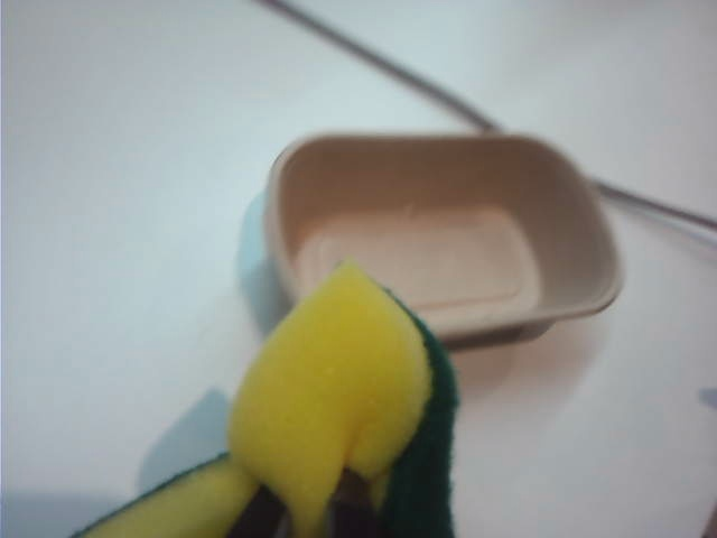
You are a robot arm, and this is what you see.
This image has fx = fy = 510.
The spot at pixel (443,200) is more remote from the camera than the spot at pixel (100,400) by 97mm.
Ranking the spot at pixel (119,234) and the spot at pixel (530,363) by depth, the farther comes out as the spot at pixel (530,363).
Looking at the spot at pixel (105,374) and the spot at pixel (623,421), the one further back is the spot at pixel (623,421).
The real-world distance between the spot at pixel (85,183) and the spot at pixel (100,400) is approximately 109mm.
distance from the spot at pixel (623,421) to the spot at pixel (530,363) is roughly 62mm
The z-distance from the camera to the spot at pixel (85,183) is 254mm.
